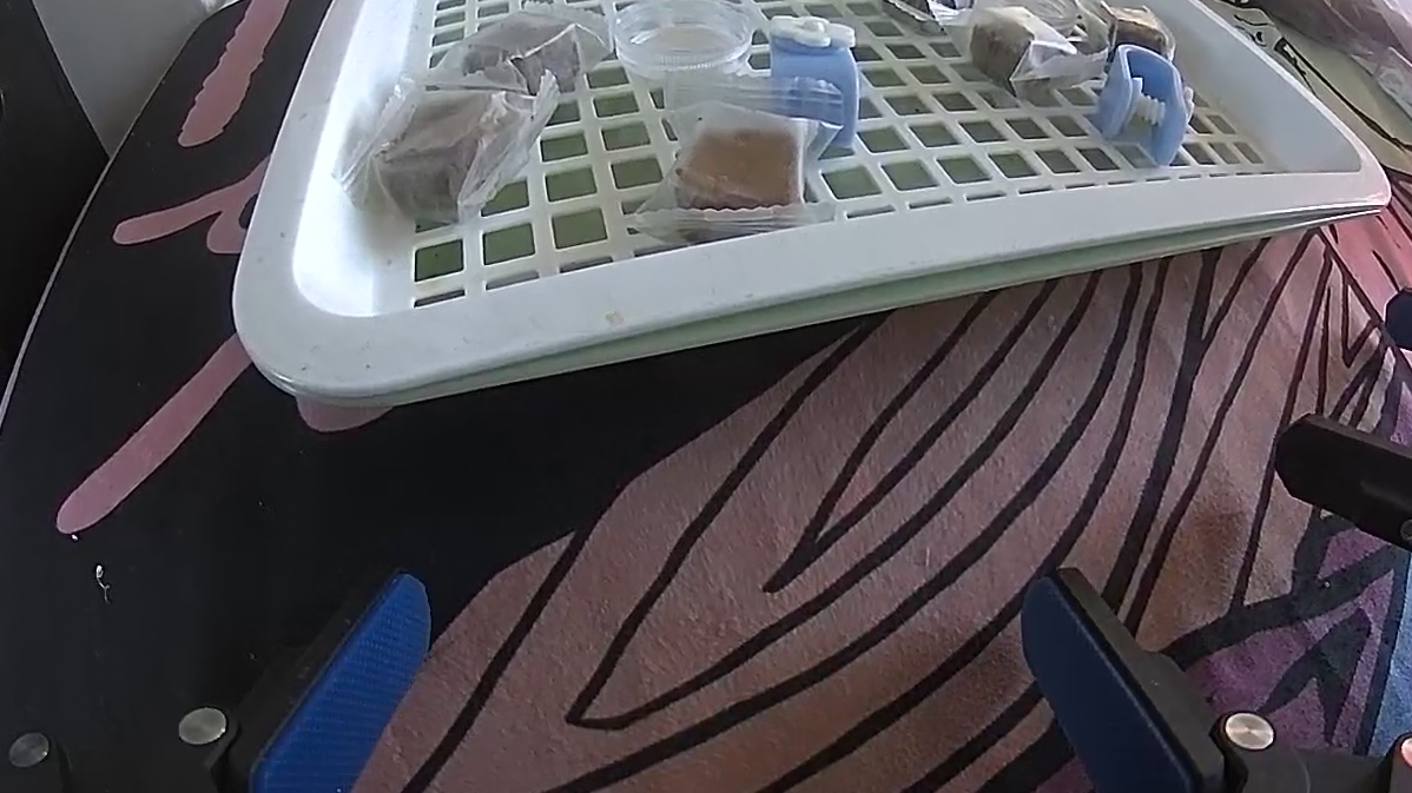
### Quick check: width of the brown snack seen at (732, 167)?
approximately 2.4 cm

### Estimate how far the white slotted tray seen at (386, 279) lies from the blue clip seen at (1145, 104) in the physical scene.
approximately 20.4 cm

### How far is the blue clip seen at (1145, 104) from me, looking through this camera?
approximately 17.4 cm

